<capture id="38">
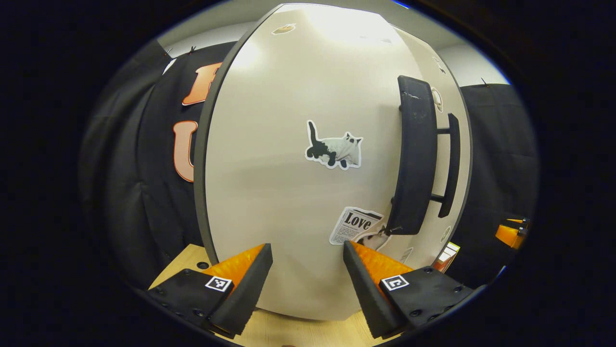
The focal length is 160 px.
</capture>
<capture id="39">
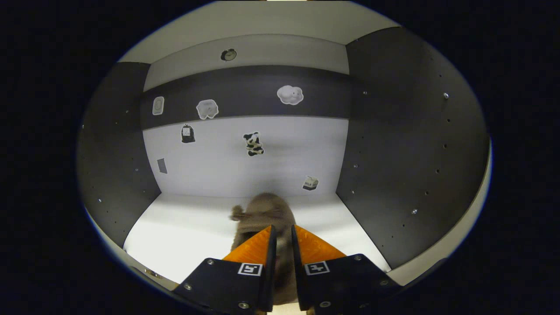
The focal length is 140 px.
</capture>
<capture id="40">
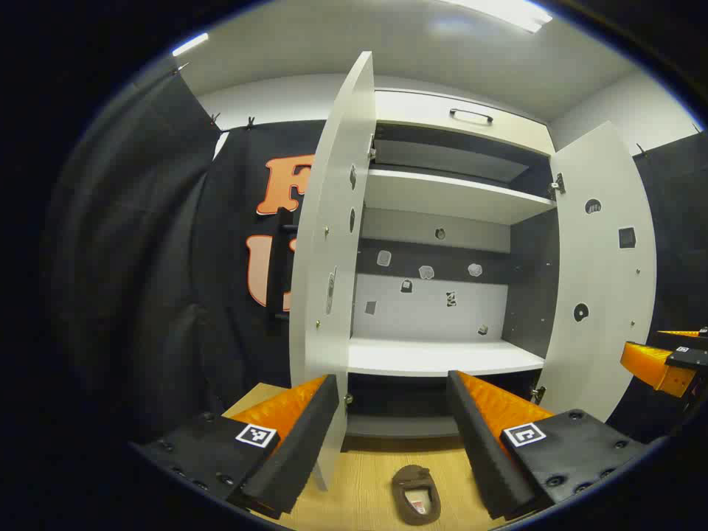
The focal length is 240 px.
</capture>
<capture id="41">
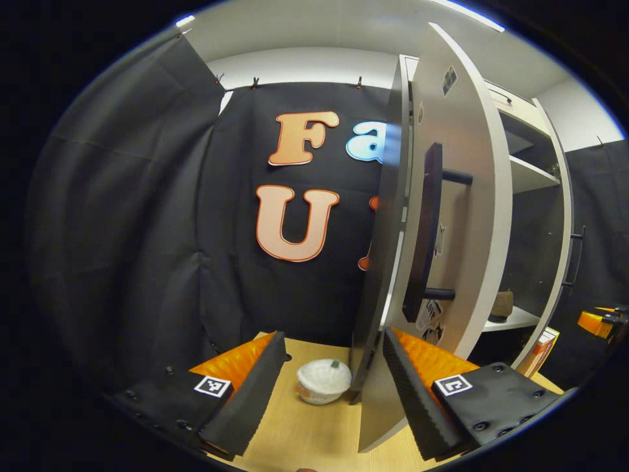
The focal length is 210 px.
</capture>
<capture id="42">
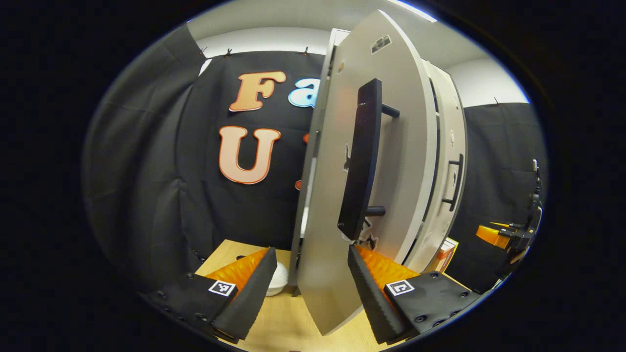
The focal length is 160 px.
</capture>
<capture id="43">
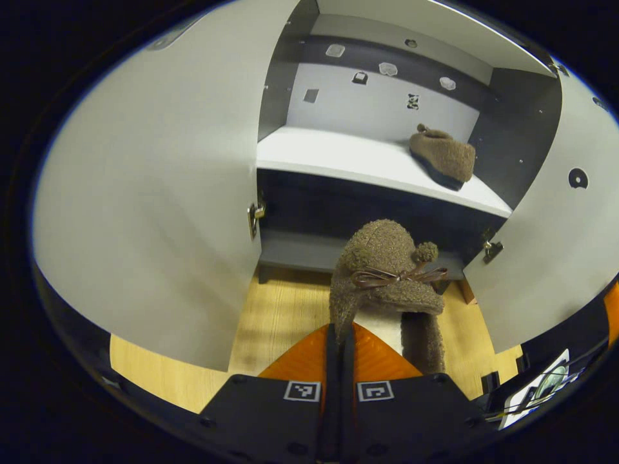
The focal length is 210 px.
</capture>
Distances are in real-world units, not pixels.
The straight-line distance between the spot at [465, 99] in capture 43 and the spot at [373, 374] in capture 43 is 84.0 centimetres.
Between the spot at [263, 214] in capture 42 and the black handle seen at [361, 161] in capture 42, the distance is 77.0 centimetres.
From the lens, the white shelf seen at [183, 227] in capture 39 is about 23.2 centimetres away.
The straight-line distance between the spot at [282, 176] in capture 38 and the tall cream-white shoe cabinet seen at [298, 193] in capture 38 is 2.6 centimetres.
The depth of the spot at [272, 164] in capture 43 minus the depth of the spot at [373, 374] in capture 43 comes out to 34.0 centimetres.
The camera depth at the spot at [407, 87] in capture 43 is 44.2 centimetres.
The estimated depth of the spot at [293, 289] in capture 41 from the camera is 84.3 centimetres.
